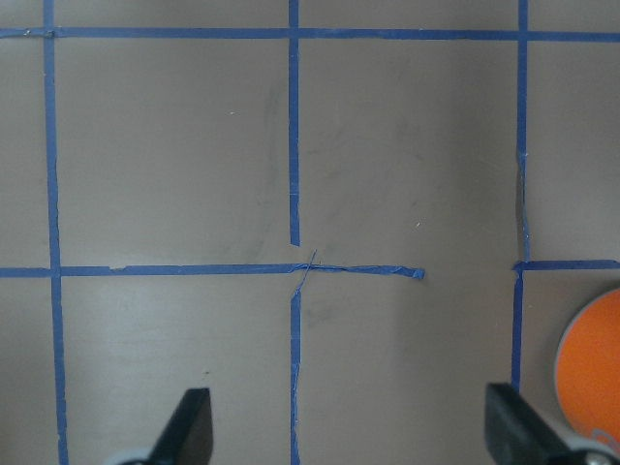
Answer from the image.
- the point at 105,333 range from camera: 46.6 cm
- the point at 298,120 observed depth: 45.9 cm
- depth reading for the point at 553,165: 47.3 cm
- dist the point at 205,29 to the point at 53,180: 21.7 cm
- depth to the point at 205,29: 44.8 cm
